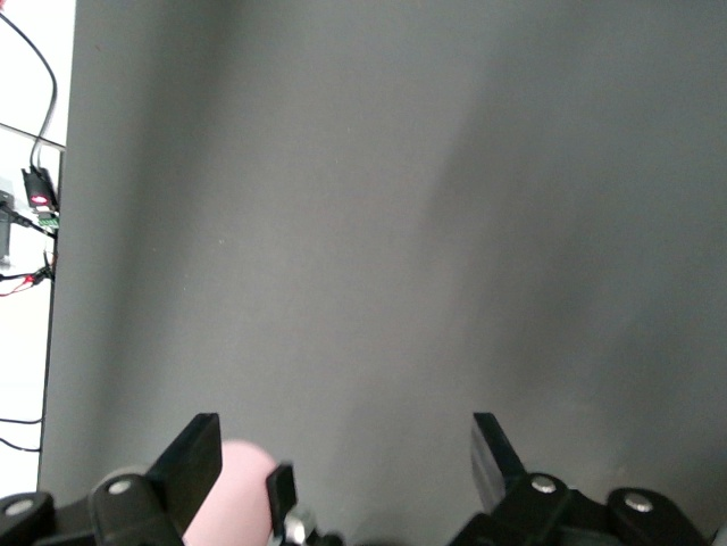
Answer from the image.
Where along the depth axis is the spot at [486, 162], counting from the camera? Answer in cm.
56.2 centimeters

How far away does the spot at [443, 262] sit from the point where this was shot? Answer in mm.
614 millimeters

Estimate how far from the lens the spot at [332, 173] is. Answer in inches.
23.1 inches

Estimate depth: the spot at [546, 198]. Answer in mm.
571 millimeters

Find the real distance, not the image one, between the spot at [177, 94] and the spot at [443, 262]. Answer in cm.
41.7 centimeters

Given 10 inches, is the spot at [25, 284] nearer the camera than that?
no

